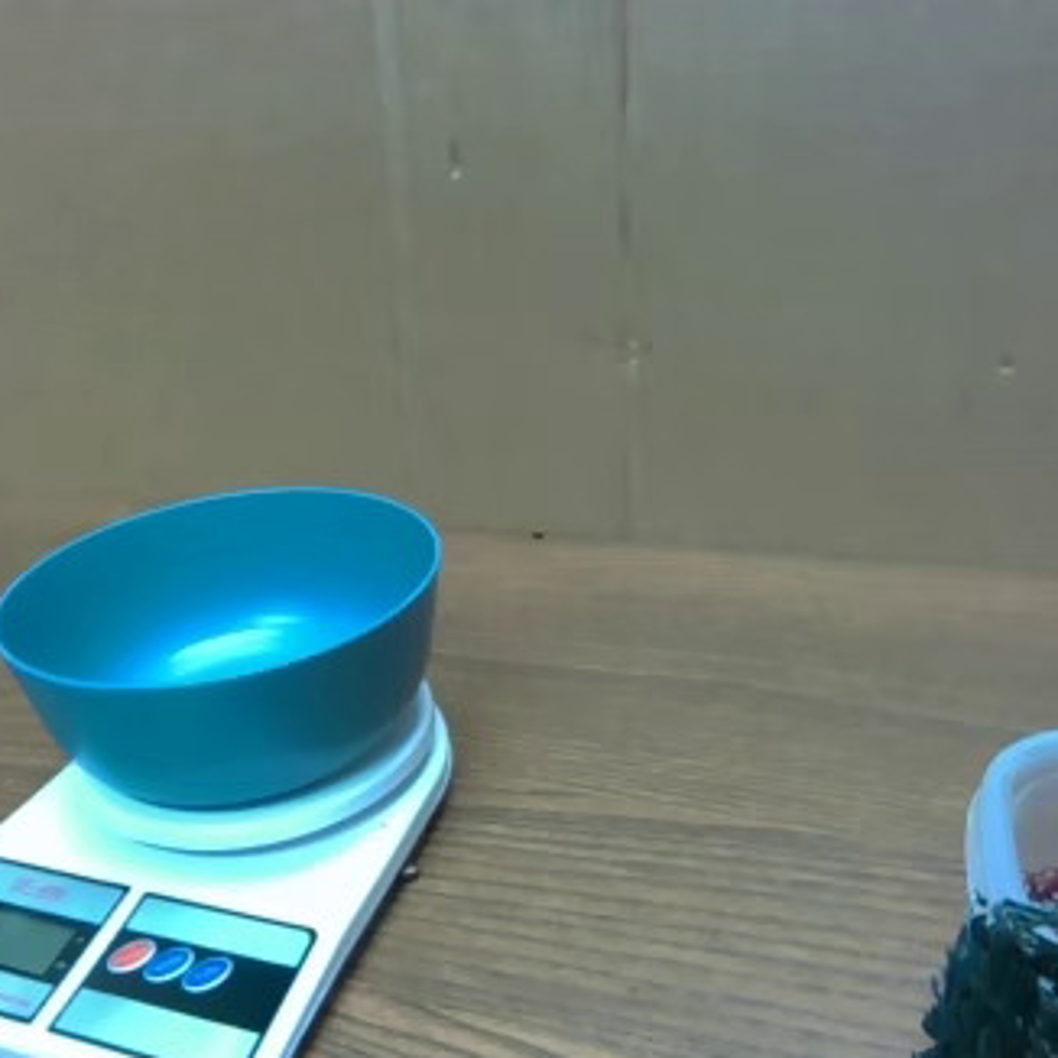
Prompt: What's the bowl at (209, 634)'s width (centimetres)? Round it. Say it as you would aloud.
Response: fourteen centimetres

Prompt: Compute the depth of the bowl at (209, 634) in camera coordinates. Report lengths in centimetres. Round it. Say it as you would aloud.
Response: forty-seven centimetres

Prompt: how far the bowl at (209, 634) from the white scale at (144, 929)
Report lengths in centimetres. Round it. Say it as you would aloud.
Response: fifteen centimetres

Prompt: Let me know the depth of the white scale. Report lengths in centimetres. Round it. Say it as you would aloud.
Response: thirty-five centimetres

